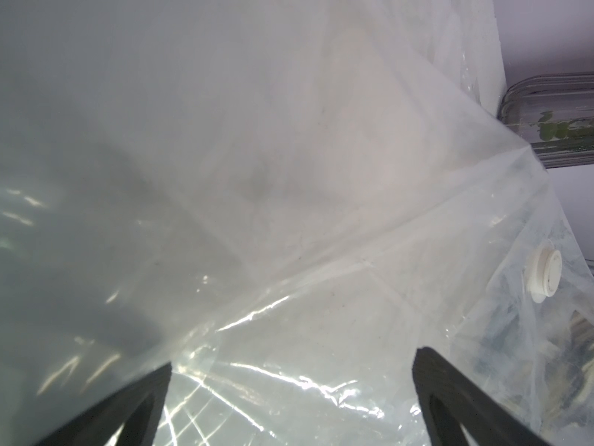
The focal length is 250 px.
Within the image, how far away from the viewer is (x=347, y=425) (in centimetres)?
17.2

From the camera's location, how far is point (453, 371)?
79mm

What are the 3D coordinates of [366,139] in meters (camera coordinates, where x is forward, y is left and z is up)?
(0.138, -0.038, 0.044)

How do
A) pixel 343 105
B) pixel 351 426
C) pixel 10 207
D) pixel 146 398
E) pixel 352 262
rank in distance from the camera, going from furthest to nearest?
pixel 351 426 > pixel 352 262 > pixel 343 105 > pixel 146 398 > pixel 10 207

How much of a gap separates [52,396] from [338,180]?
0.130 m

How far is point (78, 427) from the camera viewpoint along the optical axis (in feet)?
0.201

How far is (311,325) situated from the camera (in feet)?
0.452

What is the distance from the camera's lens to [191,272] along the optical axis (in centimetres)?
9.2

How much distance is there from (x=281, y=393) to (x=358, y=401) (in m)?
0.076

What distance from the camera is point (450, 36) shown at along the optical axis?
0.562ft

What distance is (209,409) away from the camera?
10.8 centimetres

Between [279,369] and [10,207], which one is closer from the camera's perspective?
[10,207]

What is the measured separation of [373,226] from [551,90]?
0.280 meters

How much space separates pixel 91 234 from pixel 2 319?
2.7cm

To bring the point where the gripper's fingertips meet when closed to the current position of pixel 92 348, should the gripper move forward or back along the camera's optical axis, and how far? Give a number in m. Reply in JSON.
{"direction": "back", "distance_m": 0.018}

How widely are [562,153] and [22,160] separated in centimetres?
42.9

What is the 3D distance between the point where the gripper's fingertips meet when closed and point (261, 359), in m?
0.033

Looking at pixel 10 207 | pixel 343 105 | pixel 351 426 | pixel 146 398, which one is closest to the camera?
pixel 10 207

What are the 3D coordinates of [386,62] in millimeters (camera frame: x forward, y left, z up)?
(136, -49, 83)

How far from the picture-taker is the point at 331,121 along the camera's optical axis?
121 millimetres

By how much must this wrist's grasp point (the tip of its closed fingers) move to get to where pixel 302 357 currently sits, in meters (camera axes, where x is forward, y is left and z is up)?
(0.042, -0.003, -0.020)

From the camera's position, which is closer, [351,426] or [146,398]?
[146,398]

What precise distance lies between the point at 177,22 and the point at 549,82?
1.203 feet

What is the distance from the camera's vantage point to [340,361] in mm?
159

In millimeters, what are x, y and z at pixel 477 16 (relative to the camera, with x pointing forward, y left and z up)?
(190, -140, 150)

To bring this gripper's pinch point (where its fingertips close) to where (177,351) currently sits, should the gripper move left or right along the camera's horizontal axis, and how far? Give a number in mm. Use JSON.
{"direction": "left", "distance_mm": 46}

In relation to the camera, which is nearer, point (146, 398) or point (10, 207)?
point (10, 207)
